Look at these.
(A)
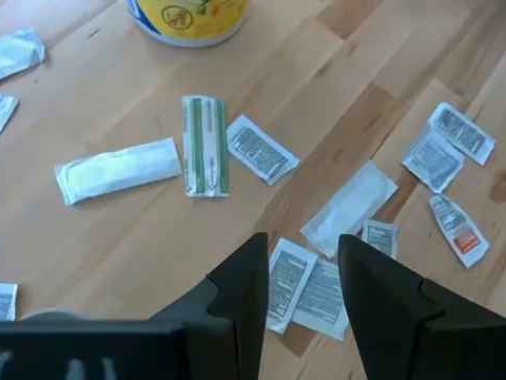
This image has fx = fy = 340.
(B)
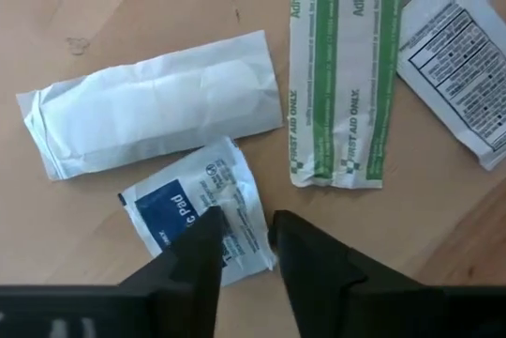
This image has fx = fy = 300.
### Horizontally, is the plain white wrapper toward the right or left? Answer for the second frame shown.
left

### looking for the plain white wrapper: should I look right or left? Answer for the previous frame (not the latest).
right

